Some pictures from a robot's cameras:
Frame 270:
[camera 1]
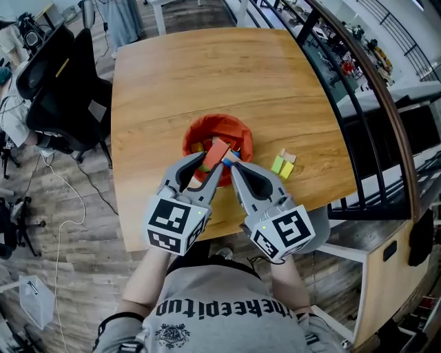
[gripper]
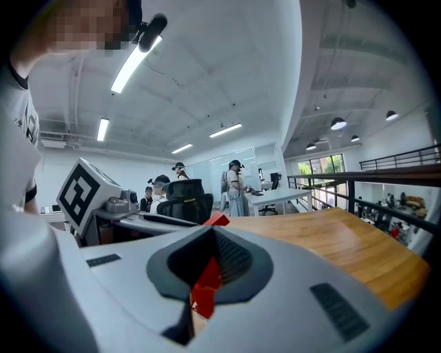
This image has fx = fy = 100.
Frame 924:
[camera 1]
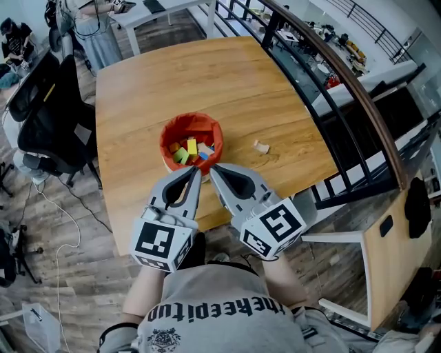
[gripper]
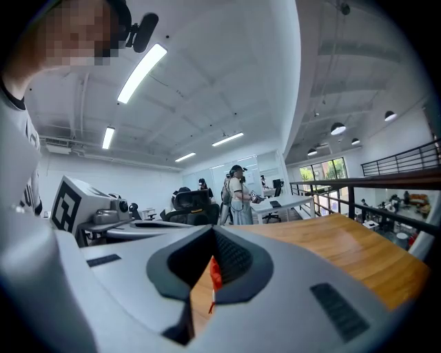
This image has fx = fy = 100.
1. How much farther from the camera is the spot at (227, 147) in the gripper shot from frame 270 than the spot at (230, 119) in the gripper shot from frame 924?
103 centimeters
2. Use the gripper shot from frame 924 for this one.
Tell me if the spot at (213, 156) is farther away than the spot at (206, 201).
yes
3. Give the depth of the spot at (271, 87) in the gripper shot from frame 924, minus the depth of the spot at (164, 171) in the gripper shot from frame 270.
-327 centimeters
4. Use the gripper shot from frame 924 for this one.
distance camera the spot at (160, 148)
480 centimeters
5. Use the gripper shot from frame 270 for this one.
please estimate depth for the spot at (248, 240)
7 centimeters
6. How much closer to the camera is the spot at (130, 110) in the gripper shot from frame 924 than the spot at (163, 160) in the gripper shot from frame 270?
271 centimeters
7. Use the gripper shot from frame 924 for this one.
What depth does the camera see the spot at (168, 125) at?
332 centimeters
